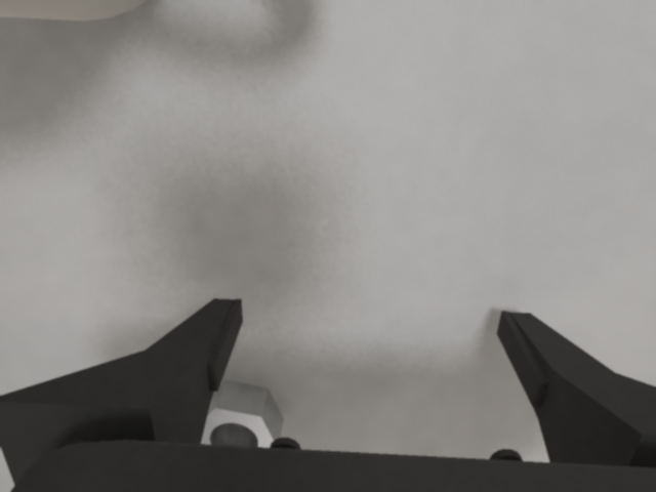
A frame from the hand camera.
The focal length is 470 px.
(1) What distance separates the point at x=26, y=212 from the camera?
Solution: 5.5 inches
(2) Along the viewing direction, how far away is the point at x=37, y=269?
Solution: 5.8 inches
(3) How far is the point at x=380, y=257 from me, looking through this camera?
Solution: 5.5 inches
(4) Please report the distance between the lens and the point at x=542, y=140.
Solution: 4.8 inches
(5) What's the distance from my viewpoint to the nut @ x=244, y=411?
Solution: 5.9 inches
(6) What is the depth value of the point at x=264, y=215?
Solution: 5.3 inches
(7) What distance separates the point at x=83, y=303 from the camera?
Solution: 6.0 inches
